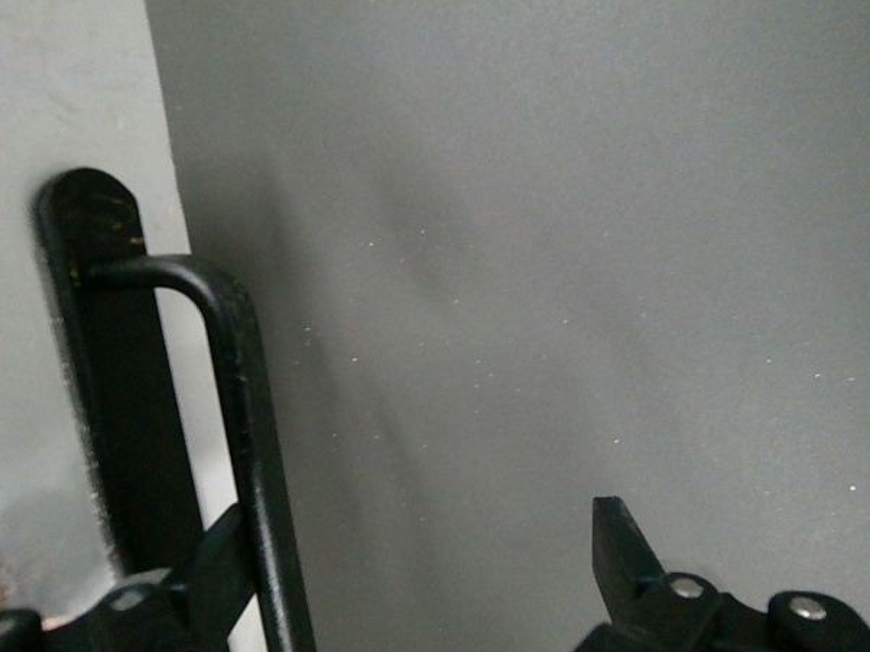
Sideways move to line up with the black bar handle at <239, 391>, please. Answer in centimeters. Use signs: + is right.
-4.2
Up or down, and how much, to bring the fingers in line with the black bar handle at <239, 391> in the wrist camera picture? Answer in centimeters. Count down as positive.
-5.0
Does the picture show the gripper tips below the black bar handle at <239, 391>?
yes
